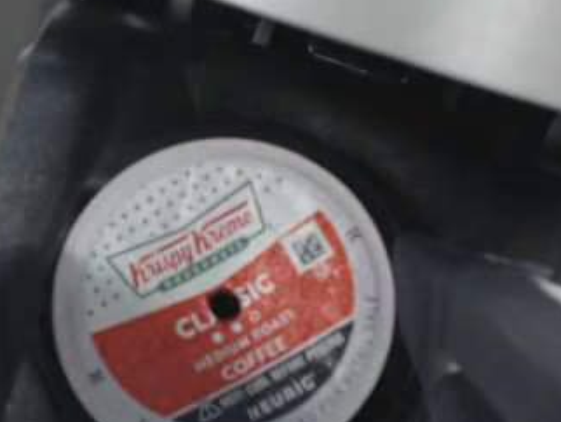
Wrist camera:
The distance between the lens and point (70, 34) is nineteen centimetres.
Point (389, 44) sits twelve centimetres from the camera.
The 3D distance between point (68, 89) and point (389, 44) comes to seven centimetres.
